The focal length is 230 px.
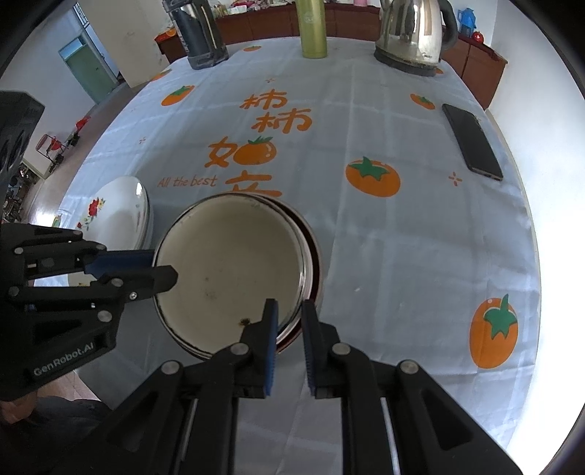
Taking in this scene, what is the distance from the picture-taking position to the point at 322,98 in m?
0.29

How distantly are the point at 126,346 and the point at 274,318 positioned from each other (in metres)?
0.23

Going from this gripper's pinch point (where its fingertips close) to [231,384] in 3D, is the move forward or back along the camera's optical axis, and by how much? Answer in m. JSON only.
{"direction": "back", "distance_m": 0.069}

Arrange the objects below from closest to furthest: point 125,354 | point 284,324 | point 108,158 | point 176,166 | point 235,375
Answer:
point 235,375
point 284,324
point 125,354
point 176,166
point 108,158

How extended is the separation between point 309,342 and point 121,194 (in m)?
0.31

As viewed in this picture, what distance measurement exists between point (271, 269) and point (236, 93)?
14.32 inches

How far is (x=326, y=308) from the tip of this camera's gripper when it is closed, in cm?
7.0

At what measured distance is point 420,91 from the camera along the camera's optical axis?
288mm

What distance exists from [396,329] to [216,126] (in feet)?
1.19

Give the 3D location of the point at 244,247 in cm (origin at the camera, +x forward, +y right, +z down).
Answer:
(17.1, -3.2, -0.2)

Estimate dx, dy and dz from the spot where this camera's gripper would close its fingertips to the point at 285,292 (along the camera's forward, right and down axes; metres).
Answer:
(0.018, -0.001, -0.008)

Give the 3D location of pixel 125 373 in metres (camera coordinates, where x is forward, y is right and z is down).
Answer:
(0.189, -0.195, 0.150)

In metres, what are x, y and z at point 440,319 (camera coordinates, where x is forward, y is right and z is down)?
(0.167, 0.146, 0.065)

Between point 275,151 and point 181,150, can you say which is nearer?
point 275,151

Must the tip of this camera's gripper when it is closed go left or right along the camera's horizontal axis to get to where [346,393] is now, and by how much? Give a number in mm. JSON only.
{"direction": "right", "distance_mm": 18}

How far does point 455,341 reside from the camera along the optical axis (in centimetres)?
15.6

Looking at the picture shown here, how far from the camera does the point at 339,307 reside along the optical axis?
0.615 ft

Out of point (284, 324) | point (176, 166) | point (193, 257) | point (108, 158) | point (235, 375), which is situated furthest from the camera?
point (108, 158)

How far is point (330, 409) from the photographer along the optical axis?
0.16m

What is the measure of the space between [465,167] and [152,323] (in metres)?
0.44

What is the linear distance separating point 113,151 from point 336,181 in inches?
19.13

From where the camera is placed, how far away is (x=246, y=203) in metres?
0.15

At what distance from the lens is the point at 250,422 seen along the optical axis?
160mm

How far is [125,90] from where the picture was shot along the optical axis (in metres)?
2.65

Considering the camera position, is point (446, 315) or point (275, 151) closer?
point (446, 315)

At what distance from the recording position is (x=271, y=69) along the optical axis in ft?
1.19
